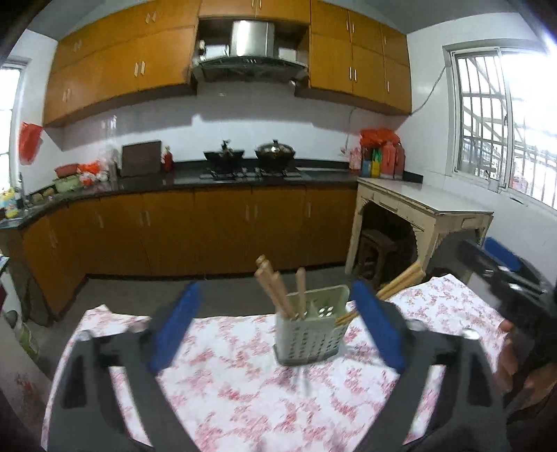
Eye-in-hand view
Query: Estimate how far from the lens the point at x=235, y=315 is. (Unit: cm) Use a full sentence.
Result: In camera coordinates, the point at x=235, y=315 has a depth of 126.6 centimetres.
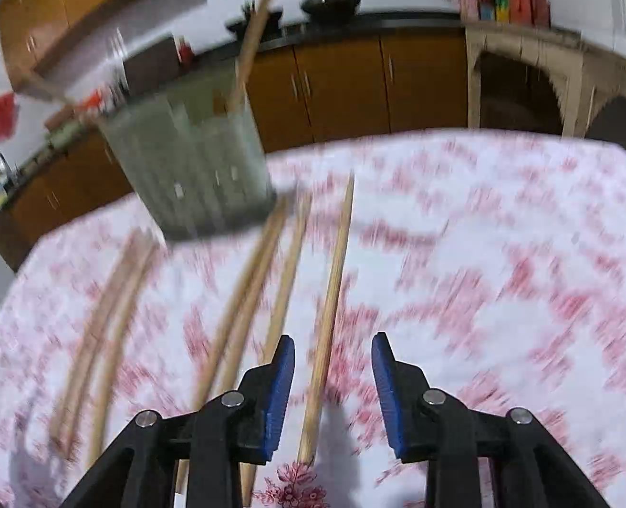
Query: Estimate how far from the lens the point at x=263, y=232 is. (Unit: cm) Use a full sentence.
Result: In camera coordinates, the point at x=263, y=232 has a depth of 29.8 centimetres.
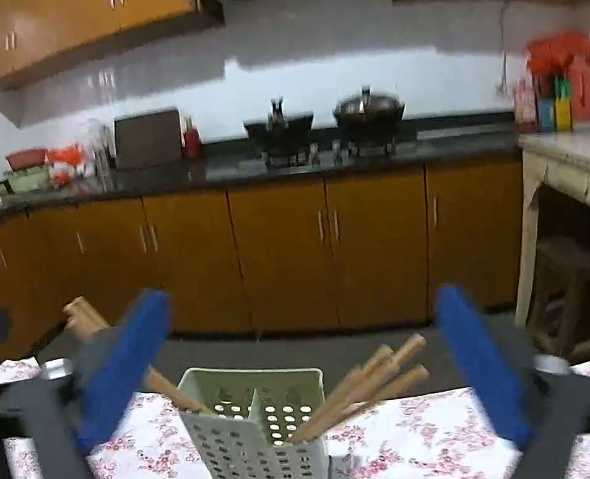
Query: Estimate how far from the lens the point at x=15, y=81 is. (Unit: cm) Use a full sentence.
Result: In camera coordinates, the point at x=15, y=81 has a depth of 181.4 centimetres.
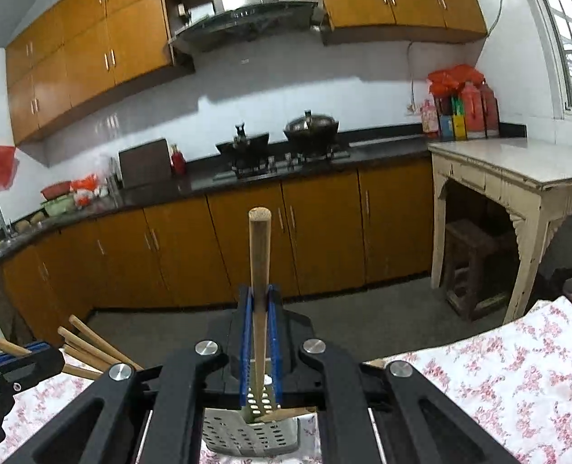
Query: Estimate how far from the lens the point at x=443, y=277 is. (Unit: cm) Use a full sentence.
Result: In camera coordinates, the point at x=443, y=277 has a depth of 143.6 centimetres.
